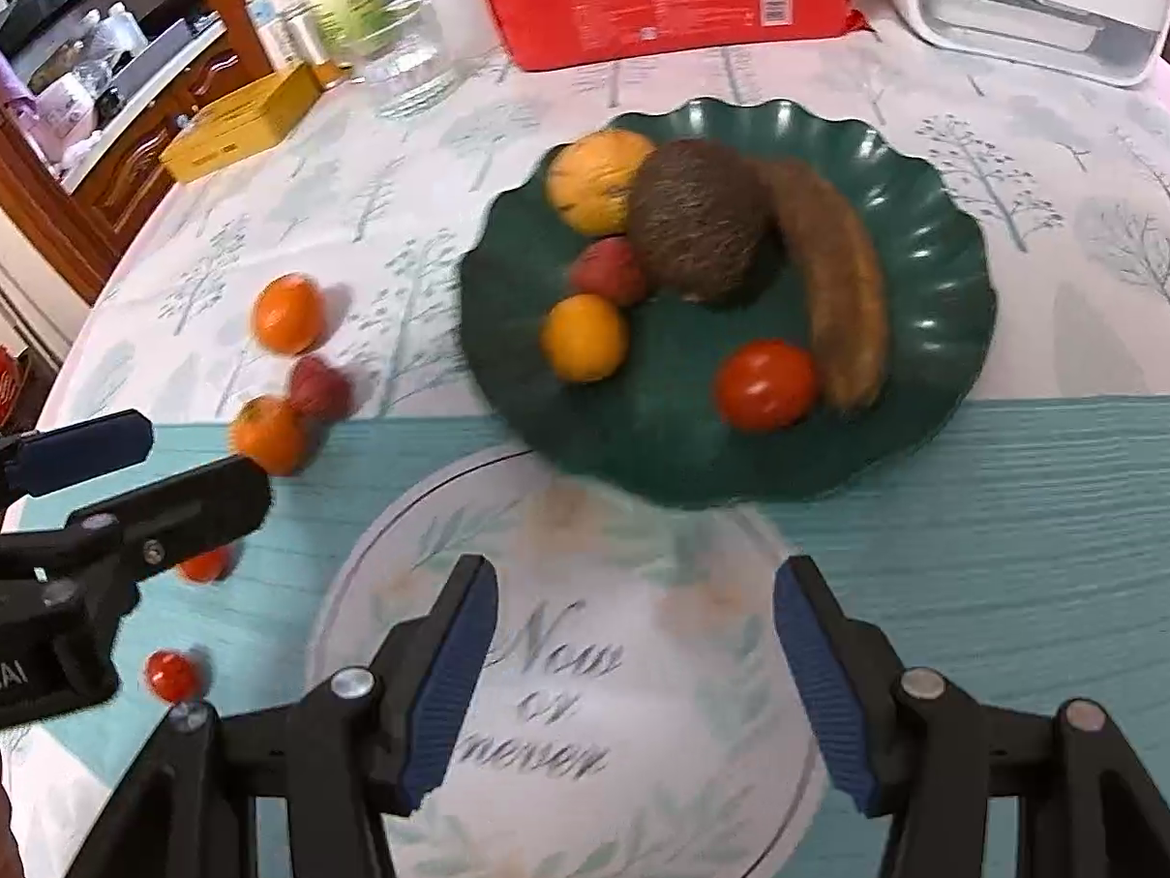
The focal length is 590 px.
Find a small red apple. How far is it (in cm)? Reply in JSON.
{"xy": [609, 270], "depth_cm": 24.1}
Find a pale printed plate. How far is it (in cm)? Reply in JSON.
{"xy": [585, 828], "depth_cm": 16.2}
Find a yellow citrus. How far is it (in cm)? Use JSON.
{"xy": [596, 180], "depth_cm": 25.3}
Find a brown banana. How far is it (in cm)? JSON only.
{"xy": [836, 289], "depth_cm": 21.3}
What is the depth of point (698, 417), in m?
0.226
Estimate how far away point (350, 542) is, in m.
0.231
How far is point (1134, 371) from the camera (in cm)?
20.7
